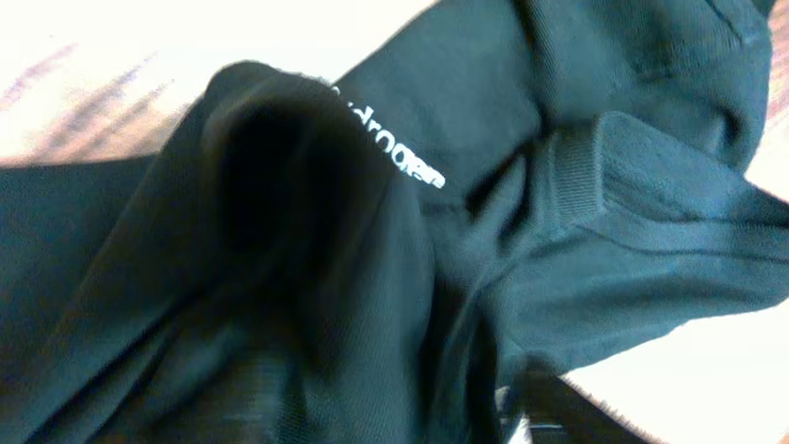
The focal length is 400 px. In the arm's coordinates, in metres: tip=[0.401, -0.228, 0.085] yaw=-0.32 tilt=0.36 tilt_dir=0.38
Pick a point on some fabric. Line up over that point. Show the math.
Fabric: at (269, 290)
Where the gripper would land: (374, 327)
Gap right in the image ≈ -0.028 m
Gap up in the image ≈ 0.004 m
Image right, in the arm's axes = (cos(yaw), sin(yaw)) = (cos(-0.32), sin(-0.32)) = (0.949, -0.315)
Image up, in the arm's axes = (-sin(yaw), cos(yaw)) = (0.315, 0.949)
Move = gap right × image right + gap up × image up = -0.028 × (0.949, -0.315) + 0.004 × (0.315, 0.949) = (-0.025, 0.013) m
Goal = tip + move = (0.401, -0.228) + (-0.025, 0.013) = (0.376, -0.215) m
Length of the move = √((-0.025)² + 0.013²) = 0.028 m
Lined up already (within 0.02 m)? 0.028 ≥ 0.02, so no
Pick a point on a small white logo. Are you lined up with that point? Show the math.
Small white logo: at (412, 165)
Where the gripper would land: (374, 327)
Gap right in the image ≈ 0.025 m
Gap up in the image ≈ 0.041 m
Image right, in the arm's axes = (cos(yaw), sin(yaw)) = (cos(-0.32), sin(-0.32)) = (0.949, -0.315)
Image up, in the arm's axes = (-sin(yaw), cos(yaw)) = (0.315, 0.949)
Move = gap right × image right + gap up × image up = 0.025 × (0.949, -0.315) + 0.041 × (0.315, 0.949) = (0.037, 0.031) m
Goal = tip + move = (0.401, -0.228) + (0.037, 0.031) = (0.438, -0.197) m
Length of the move = √(0.037² + 0.031²) = 0.048 m
Lined up (within 0.02 m)? 0.048 ≥ 0.02, so no
